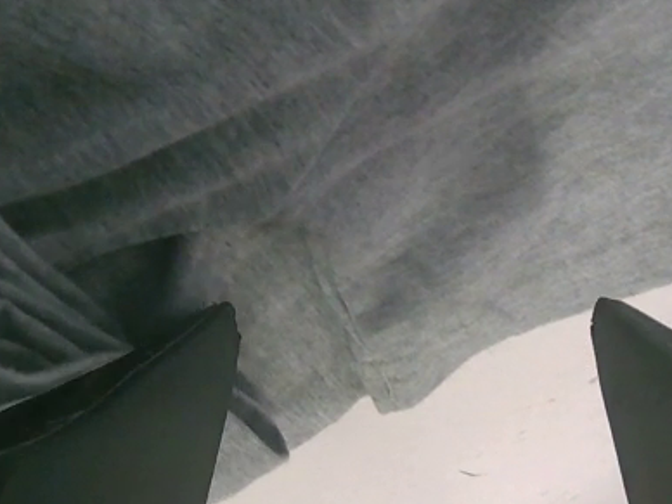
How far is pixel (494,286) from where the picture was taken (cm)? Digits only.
17.6

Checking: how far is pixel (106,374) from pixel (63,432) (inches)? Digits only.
0.9

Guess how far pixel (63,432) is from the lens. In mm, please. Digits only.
86

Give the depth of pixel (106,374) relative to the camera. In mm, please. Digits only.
109

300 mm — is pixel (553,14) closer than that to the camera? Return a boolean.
True

